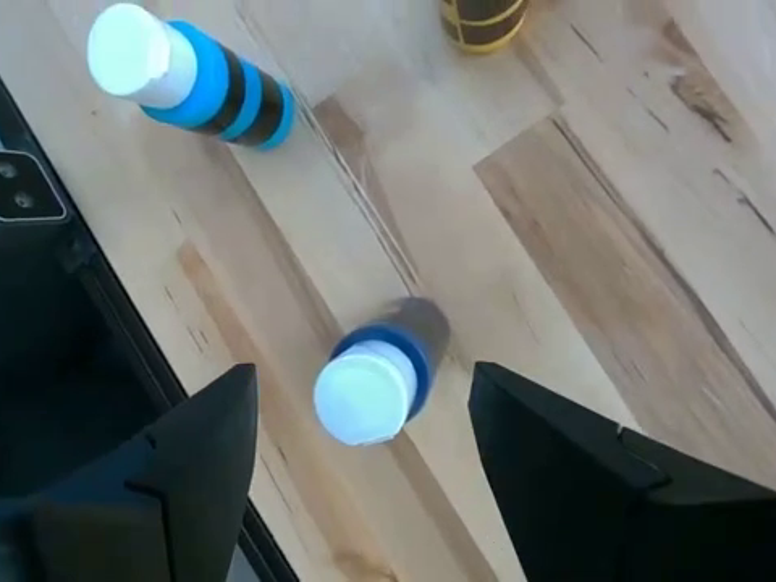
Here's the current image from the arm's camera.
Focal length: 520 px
- If the column index for the blue-labelled bottle at (162, 65) were accidentally copied from the yellow bottle at (482, 25), would it be too large or too small, with columns numbered left to right?
- Too large
- Which way should I push the blue-labelled bottle at (162, 65) to get it closer to the cap at (367, 379): left or right, from the camera's view?
- Right
- From the camera's view, to which side is the gripper displaced from the yellow bottle at (482, 25), right or left?
- Left
